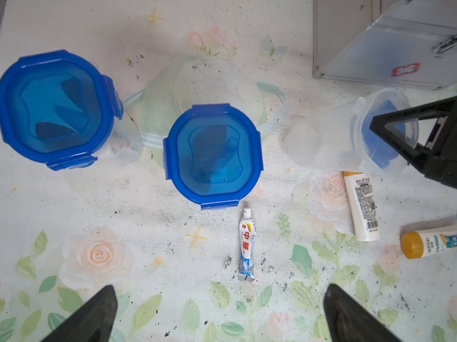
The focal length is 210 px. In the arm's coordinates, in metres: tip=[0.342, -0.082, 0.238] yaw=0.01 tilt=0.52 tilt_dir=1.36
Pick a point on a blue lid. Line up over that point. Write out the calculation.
Blue lid: pixel (211, 145)
Where the gripper would land: (204, 220)
Offset right in the picture ≈ 0.001 m
Offset up in the picture ≈ 0.081 m
Picture right, in the arm's axes = (cos(yaw), sin(yaw)) = (cos(0.01), sin(0.01)) = (1.000, 0.010)
Picture up, in the arm's axes = (-sin(yaw), cos(yaw)) = (-0.010, 1.000)
Move = offset right · picture right + offset up · picture up = 0.001 · (1.000, 0.010) + 0.081 · (-0.010, 1.000) = (0.000, 0.081) m
Target = tip + move = (0.342, -0.082) + (0.000, 0.081) = (0.342, -0.001) m
Length of the move = √(0.000² + 0.081²) = 0.081 m
Lined up before moving (within 0.02 m)? 0.081 ≥ 0.02, so no
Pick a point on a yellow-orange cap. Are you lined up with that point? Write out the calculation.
Yellow-orange cap: pixel (412, 244)
Where the gripper would land: (204, 220)
Offset right in the picture ≈ 0.345 m
Offset up in the picture ≈ -0.041 m
Picture right, in the arm's axes = (cos(yaw), sin(yaw)) = (cos(0.01), sin(0.01)) = (1.000, 0.010)
Picture up, in the arm's axes = (-sin(yaw), cos(yaw)) = (-0.010, 1.000)
Move = offset right · picture right + offset up · picture up = 0.345 · (1.000, 0.010) + (-0.041) · (-0.010, 1.000) = (0.345, -0.038) m
Target = tip + move = (0.342, -0.082) + (0.345, -0.038) = (0.687, -0.120) m
Length of the move = √(0.345² + (-0.038)²) = 0.347 m
Lined up (within 0.02 m)? 0.347 ≥ 0.02, so no
